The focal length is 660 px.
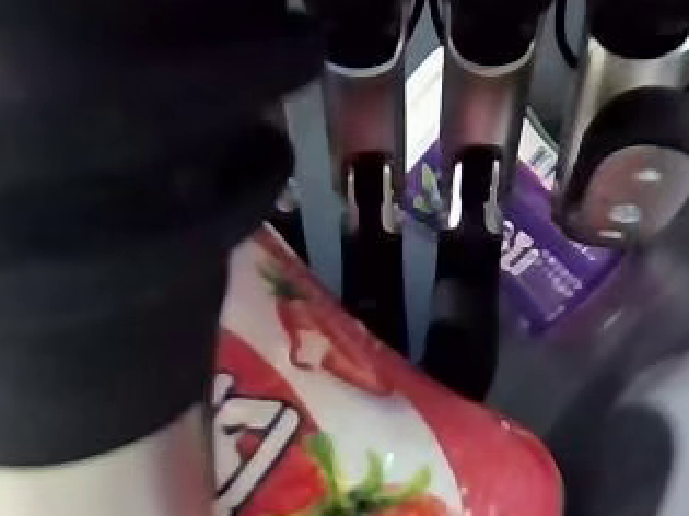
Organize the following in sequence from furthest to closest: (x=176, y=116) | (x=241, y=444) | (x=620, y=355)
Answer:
(x=620, y=355) > (x=241, y=444) > (x=176, y=116)

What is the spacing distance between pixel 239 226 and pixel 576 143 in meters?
0.073

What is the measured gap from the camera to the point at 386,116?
0.134 meters

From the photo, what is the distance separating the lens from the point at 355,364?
0.313 feet

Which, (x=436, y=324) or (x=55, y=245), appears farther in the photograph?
(x=436, y=324)

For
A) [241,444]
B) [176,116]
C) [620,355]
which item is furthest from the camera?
[620,355]

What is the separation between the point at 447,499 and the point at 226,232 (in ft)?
0.172

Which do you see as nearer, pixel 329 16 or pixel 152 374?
pixel 152 374

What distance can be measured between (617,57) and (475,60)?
28mm

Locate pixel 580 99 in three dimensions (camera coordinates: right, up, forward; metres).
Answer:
(0.039, 0.026, 0.111)

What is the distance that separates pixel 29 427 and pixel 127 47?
37 millimetres

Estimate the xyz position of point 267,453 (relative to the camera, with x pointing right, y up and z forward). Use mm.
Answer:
(-10, -26, 88)

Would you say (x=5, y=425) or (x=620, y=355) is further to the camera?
(x=620, y=355)

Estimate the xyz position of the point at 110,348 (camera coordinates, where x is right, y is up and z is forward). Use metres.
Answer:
(-0.021, -0.008, 0.060)

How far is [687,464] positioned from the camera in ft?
0.288

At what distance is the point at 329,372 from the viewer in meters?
0.093

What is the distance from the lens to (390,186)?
142 mm

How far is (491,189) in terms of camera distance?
139 millimetres

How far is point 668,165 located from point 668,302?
4.3 cm

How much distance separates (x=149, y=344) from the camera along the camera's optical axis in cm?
6.2

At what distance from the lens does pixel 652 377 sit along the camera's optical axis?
116 millimetres

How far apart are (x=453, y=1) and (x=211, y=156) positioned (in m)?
0.071

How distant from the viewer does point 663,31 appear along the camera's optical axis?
0.316 feet
